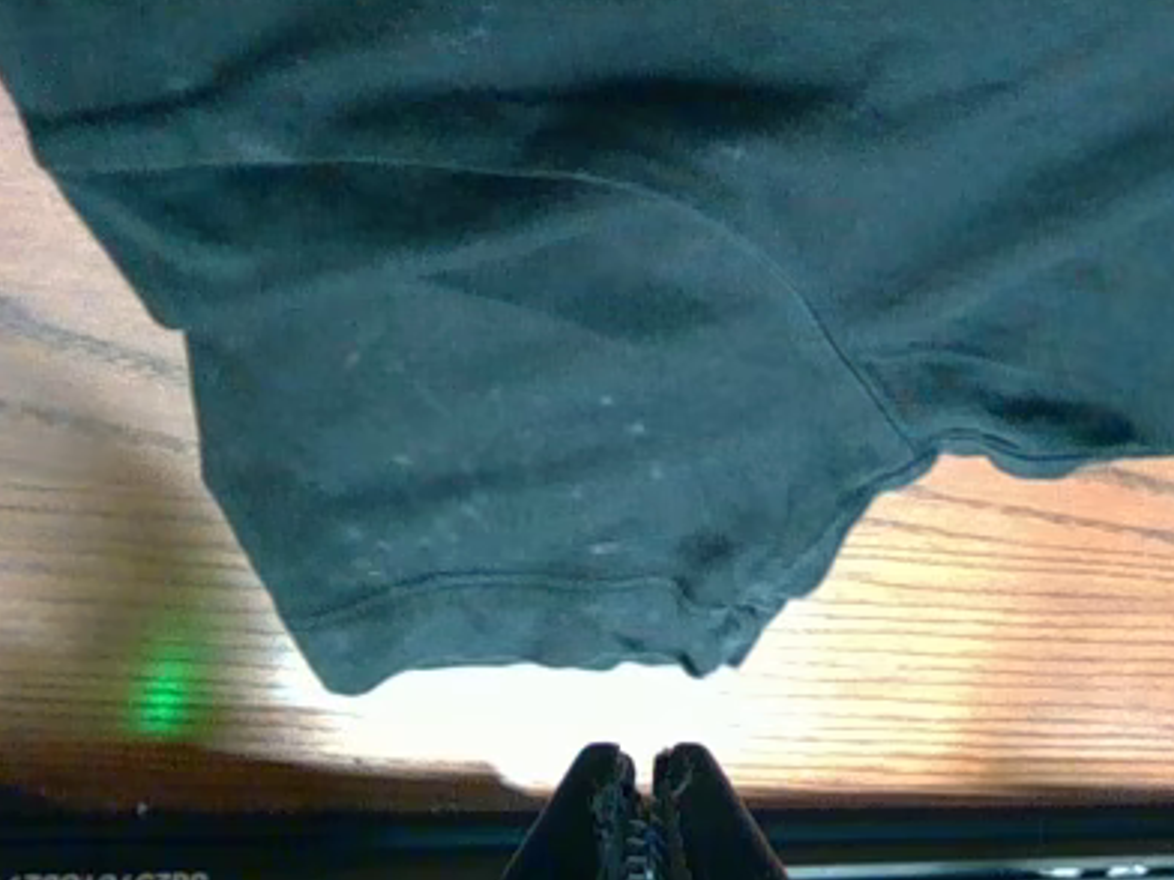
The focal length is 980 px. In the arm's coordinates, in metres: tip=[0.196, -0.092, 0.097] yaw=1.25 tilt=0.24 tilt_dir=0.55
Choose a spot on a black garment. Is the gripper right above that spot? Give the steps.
Black garment: pixel (639, 220)
Going straight down, the gripper lands at: (541, 294)
Error right in the picture: about 0.019 m
Error up in the picture: about 0.014 m
Picture right, in the arm's axes = (cos(yaw), sin(yaw)) = (cos(1.25), sin(1.25)) = (0.315, 0.949)
Picture up, in the arm's axes = (-sin(yaw), cos(yaw)) = (-0.949, 0.315)
Move = error right * picture right + error up * picture up = 0.019 * (0.315, 0.949) + 0.014 * (-0.949, 0.315) = (-0.007, 0.022) m
New position = tip + move = (0.196, -0.092) + (-0.007, 0.022) = (0.189, -0.070) m
Distance to move = sqrt((-0.007)^2 + 0.022^2) = 0.023 m
Lined up (within 0.02 m)? 0.023 >= 0.02, so no
